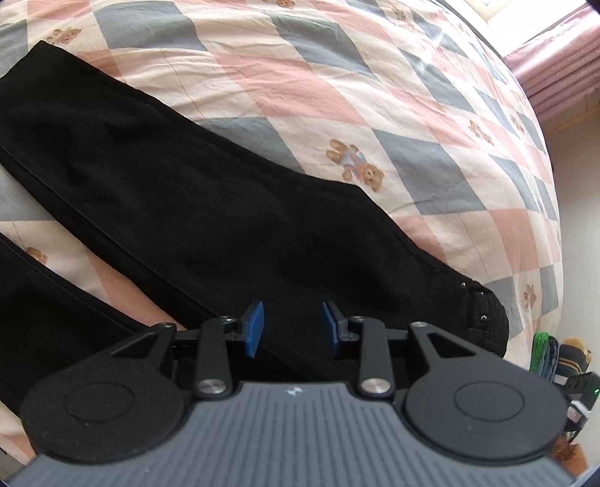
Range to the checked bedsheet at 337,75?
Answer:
roughly 34.4 centimetres
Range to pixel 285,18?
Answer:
roughly 33.3 centimetres
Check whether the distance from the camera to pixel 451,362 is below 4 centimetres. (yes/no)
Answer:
no
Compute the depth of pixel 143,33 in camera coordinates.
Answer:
roughly 23.7 centimetres
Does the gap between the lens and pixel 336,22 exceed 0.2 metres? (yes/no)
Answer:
yes
